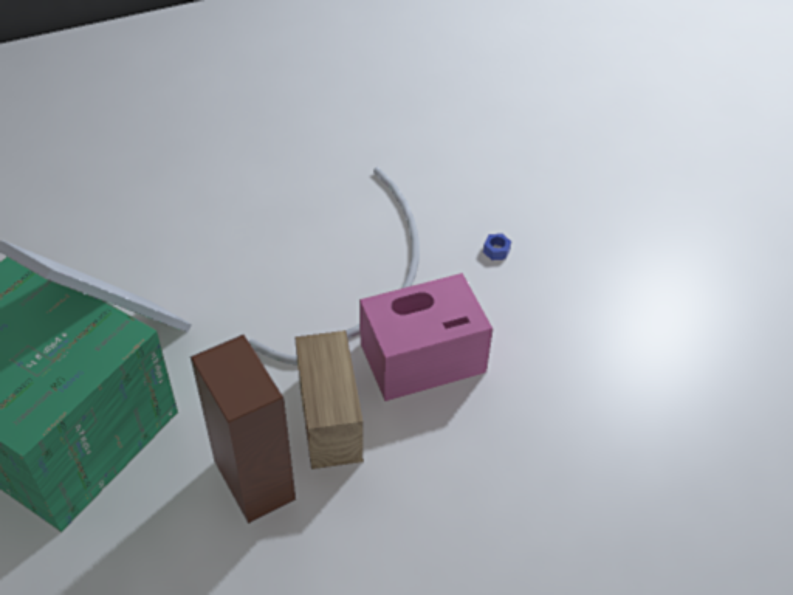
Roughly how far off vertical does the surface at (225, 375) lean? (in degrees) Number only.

90

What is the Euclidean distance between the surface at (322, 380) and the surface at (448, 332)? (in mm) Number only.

90

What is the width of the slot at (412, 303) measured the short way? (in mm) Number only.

16

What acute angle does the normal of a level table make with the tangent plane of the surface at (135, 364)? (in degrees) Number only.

1

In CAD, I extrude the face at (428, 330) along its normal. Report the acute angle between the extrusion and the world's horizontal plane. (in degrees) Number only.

90

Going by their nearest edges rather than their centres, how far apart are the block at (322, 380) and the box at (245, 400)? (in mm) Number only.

18

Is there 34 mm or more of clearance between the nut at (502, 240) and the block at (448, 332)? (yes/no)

Yes.

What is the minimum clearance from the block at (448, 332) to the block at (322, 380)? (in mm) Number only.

16

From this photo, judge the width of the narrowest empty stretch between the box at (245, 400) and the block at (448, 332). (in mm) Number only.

86

